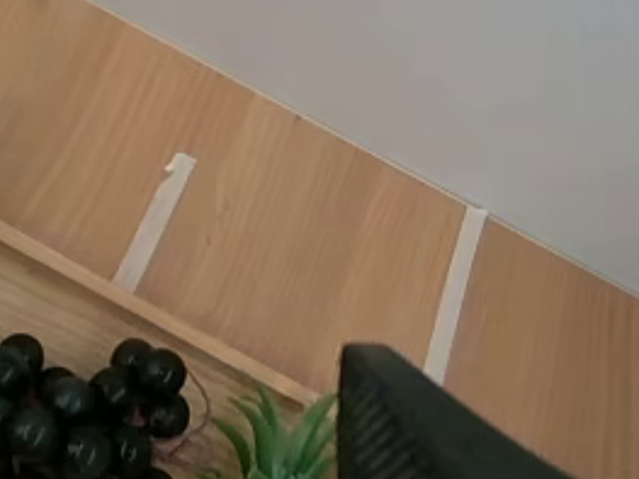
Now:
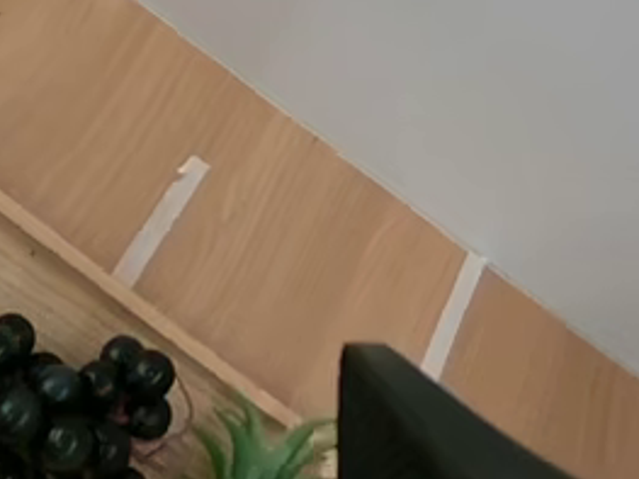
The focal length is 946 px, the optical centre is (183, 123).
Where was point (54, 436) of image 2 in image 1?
[73, 448]
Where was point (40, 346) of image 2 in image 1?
[49, 362]
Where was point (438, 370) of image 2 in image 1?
[452, 328]
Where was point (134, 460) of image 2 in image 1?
[158, 460]
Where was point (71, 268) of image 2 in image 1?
[70, 281]
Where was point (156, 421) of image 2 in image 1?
[174, 419]
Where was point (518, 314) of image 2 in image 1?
[525, 261]
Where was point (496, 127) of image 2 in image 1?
[471, 78]
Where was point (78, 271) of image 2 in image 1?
[77, 282]
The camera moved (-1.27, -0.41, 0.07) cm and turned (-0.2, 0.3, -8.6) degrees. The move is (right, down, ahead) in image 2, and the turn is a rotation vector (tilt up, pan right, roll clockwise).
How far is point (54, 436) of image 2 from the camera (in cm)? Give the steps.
Same point in image 1: (73, 448)
Lens distortion: small
Corrected for the turn = (73, 448) rotated by (0.2, -0.3, 8.6) degrees = (21, 424)
Shift in x = 21 - 54 = -33 px
Pixels from centre = 21 - 183 = -162 px
Depth = (focal length · move right - pixels from centre · move ahead) / shift = (946 · (-1.27) - (-162) · 0.07) / (-33) = (-1201.42 - (-11.34)) / (-33) = -1190.08 / (-33) = 36.1 cm
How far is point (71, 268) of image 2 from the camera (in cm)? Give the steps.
Same point in image 1: (70, 281)
Lens distortion: small
Corrected for the turn = (70, 281) rotated by (0.2, -0.3, 8.6) degrees = (43, 259)
Shift in x = 43 - 71 = -28 px
Pixels from centre = 43 - 183 = -140 px
Depth = (focal length · move right - pixels from centre · move ahead) / shift = (946 · (-1.27) - (-140) · 0.07) / (-28) = (-1201.42 - (-9.8)) / (-28) = -1191.62 / (-28) = 42.6 cm
